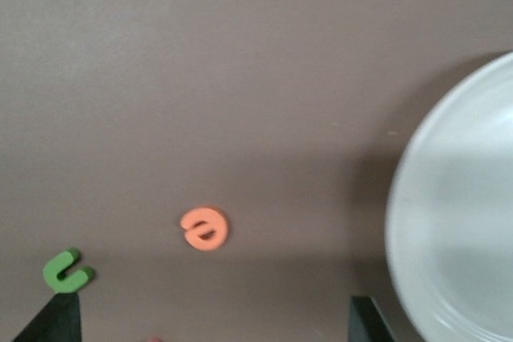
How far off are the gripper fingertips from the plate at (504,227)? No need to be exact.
18 cm

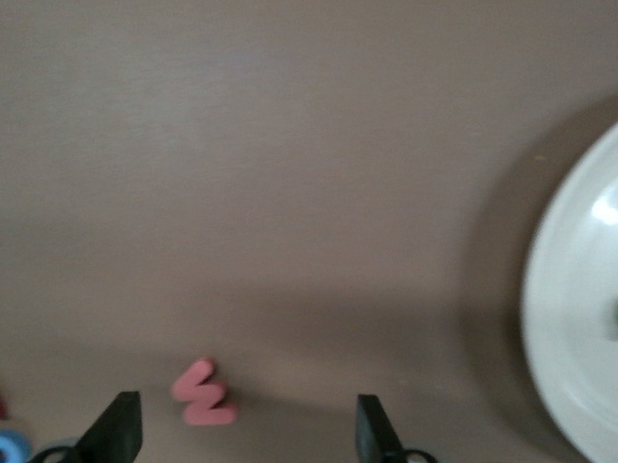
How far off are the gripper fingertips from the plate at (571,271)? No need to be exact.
16 cm

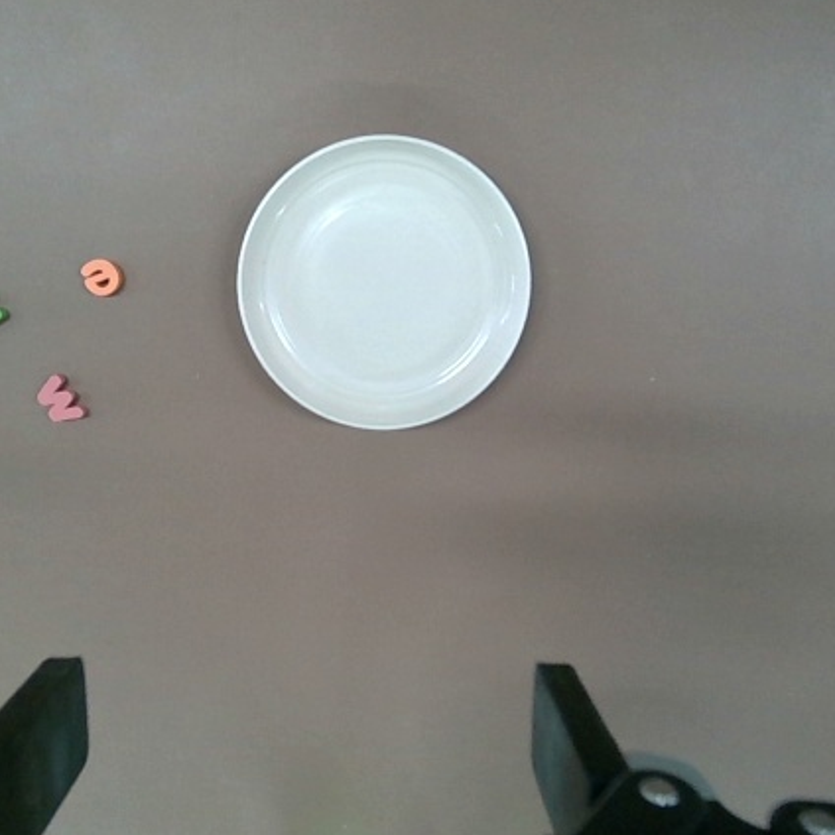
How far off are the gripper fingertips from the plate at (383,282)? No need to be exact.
40 cm

